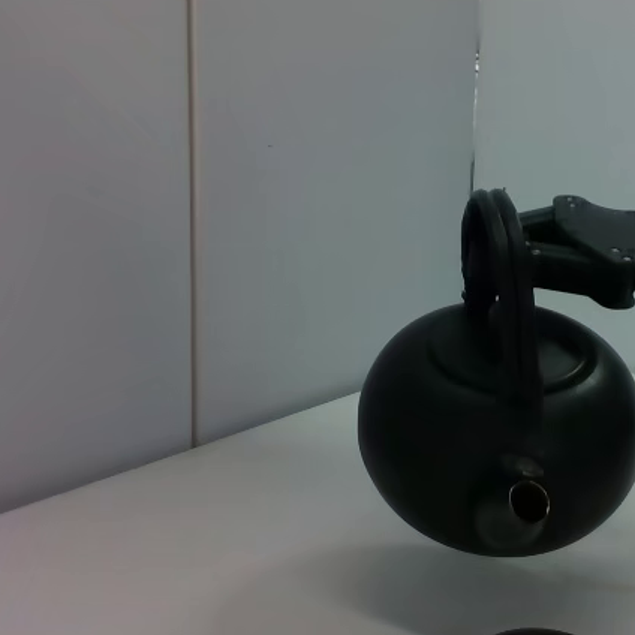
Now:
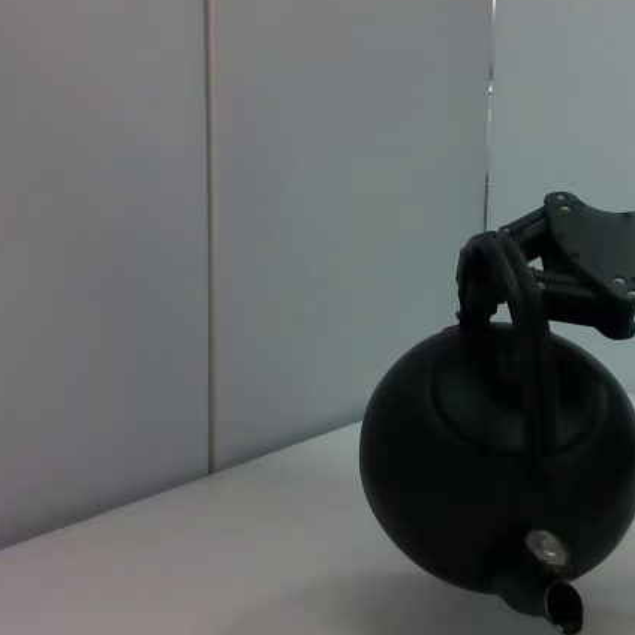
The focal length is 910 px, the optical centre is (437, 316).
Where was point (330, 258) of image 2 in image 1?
[317, 231]
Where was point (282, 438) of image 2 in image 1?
[268, 412]
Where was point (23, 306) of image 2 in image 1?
[5, 274]
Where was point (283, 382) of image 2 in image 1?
[270, 356]
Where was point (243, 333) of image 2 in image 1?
[229, 305]
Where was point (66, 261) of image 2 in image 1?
[49, 229]
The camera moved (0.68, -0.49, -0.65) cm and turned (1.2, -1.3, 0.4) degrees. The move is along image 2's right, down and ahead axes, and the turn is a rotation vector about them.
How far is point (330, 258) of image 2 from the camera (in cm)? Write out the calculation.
In image 1: (317, 231)
Lens distortion: small
Corrected for the turn = (317, 231) rotated by (-1.2, 1.3, -0.4) degrees = (338, 251)
Disparity in x = 338 - 330 = 8 px, too small to triangulate
Estimated depth ≈ 74.2 cm
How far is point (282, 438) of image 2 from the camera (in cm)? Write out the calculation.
In image 1: (268, 412)
Lens distortion: small
Corrected for the turn = (268, 412) rotated by (-1.2, 1.3, -0.4) degrees = (290, 432)
Disparity in x = 290 - 282 = 8 px, too small to triangulate
Estimated depth ≈ 71.4 cm
